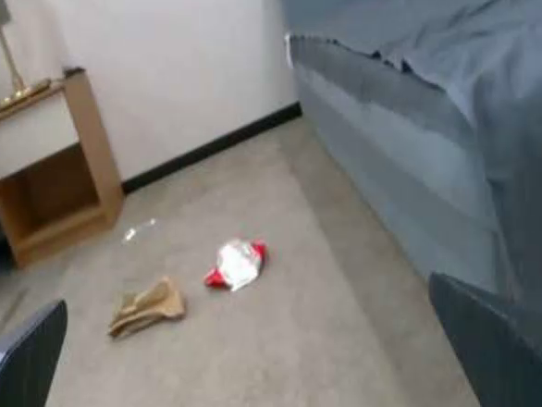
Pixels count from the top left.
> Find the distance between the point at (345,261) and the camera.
38.7 in
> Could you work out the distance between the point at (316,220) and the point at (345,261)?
8.2 in
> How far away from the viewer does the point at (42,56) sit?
71.0 in
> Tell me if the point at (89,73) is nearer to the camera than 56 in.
nope
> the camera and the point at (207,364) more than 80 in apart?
nope
